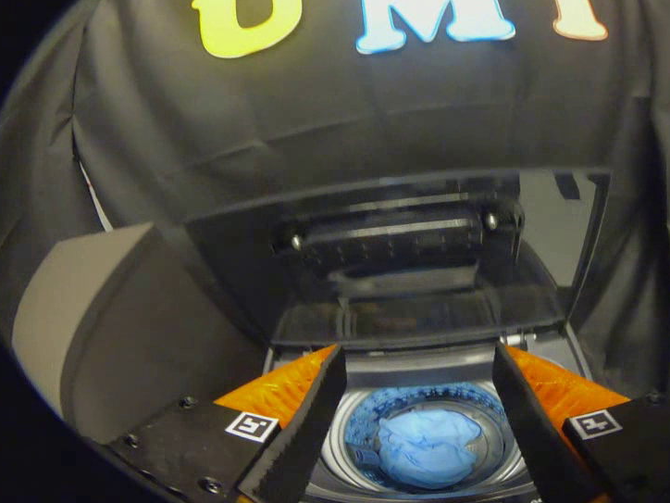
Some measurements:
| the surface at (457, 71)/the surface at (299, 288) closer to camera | The surface at (299, 288). |
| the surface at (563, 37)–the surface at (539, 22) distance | 7.2 cm. |
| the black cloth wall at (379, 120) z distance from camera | 62.4 cm. |
